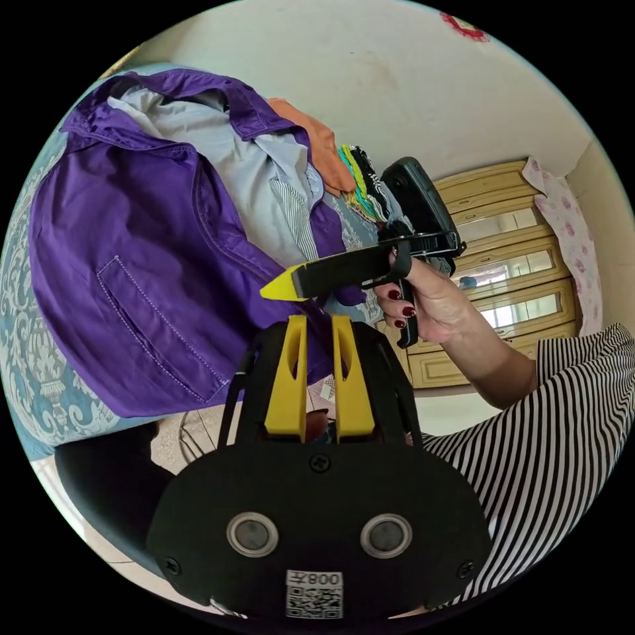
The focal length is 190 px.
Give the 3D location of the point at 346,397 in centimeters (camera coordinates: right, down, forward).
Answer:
(1.1, 3.0, 7.3)

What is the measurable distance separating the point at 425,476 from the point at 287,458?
44 mm

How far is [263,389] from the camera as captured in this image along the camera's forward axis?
7.5cm

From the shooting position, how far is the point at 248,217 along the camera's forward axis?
0.29 metres

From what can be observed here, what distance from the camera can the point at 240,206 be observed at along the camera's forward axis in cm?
27.8

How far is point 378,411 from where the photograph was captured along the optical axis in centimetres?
6.7

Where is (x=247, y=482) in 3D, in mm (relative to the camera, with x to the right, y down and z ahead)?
(-22, 47, 40)

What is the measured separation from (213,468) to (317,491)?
33mm

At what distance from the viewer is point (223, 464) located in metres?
0.04

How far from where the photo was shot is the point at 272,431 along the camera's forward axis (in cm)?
6.2

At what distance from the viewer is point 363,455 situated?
48 mm

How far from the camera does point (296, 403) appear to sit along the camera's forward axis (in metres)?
0.07

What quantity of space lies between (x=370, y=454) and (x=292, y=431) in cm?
2.9

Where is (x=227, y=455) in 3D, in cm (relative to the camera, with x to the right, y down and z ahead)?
(-3.0, 4.2, 4.6)

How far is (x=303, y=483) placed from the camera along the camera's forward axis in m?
0.04

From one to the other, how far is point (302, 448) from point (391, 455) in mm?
28
